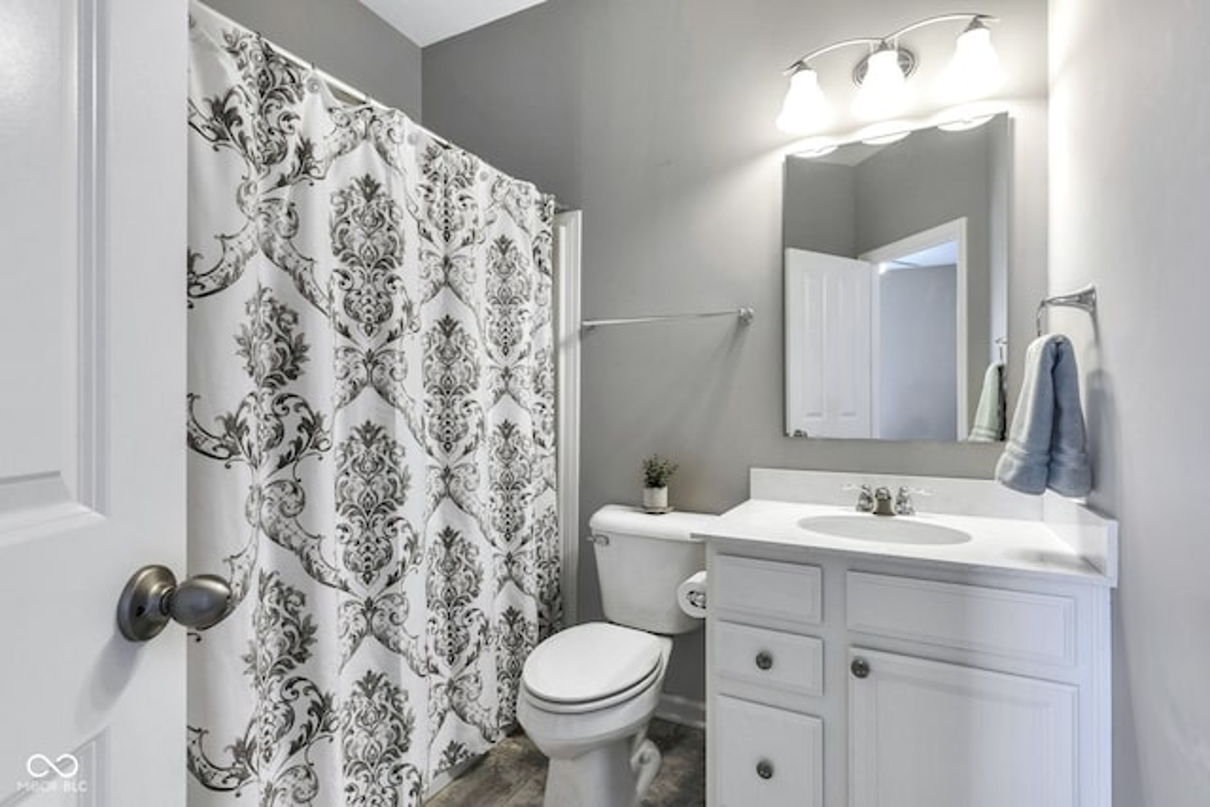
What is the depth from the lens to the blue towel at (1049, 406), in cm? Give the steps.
Edges: (1042, 335), (1041, 494)
Actual size across the view ≈ 32.4 cm
Size in the image = √((1042 - 1041)² + (494 - 335)²) = 159 px
Focal length ≈ 600 px
Distance = focal length · actual size / size in the image = 600 · 32.4 / 159 = 122.3 cm
